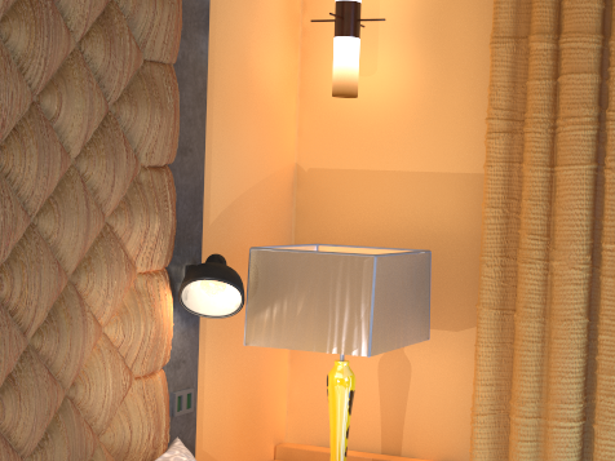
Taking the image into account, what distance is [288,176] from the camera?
4155mm

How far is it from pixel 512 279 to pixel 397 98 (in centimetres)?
79

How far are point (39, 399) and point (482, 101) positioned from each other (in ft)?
5.99

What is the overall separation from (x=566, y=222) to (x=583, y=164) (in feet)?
0.62

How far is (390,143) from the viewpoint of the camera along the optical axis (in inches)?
159

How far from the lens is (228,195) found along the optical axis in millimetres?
3781

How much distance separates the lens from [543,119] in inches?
140

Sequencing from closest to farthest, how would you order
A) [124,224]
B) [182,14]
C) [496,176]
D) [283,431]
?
1. [124,224]
2. [182,14]
3. [496,176]
4. [283,431]

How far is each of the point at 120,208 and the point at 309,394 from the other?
133cm

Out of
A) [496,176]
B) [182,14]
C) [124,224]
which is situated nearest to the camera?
[124,224]

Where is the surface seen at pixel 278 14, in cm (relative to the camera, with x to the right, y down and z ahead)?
(-10, -75, 403)

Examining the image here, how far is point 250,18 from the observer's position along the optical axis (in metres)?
3.86

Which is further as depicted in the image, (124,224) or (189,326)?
(189,326)

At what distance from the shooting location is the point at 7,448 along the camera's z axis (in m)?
2.76

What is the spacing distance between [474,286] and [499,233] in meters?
0.30

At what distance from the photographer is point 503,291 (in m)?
3.68

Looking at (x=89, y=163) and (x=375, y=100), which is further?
(x=375, y=100)

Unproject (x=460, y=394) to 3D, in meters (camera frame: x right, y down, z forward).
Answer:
(0.53, 0.57, 3.92)

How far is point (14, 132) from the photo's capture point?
109 inches

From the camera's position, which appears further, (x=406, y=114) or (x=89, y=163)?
(x=406, y=114)

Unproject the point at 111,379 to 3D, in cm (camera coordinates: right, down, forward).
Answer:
(-51, 39, 309)

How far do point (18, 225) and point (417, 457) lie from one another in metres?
1.82

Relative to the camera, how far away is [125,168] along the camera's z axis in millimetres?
3107
